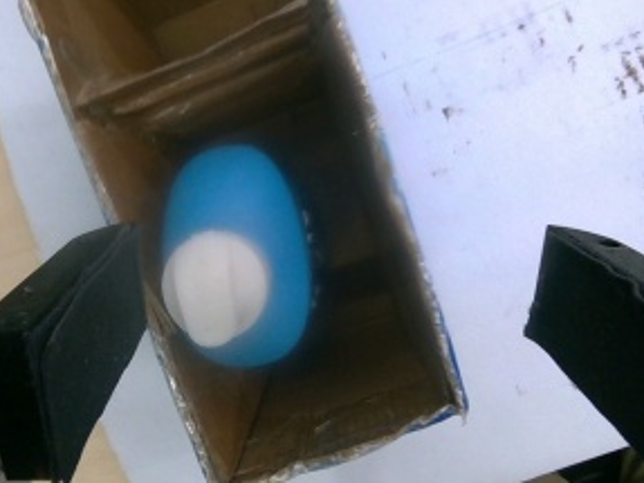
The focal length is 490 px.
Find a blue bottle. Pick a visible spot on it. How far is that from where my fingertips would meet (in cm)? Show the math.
Where the fingertips would meet: at (334, 241), depth ≈ 11.2 cm
Blue bottle: at (234, 252), depth ≈ 14.3 cm
Forward = object depth - fingertip depth = 14.3 - 11.2 = 3.1 cm
Right of the fingertips ≈ -2.6 cm
Down from the fingertips ≈ 0.5 cm
Distance = √(forward² + right² + down²) = √(3.1² + (-2.6)² + 0.5²) = 4.1 cm
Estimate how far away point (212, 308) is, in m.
0.14
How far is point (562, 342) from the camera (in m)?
0.09
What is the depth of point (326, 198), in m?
0.33
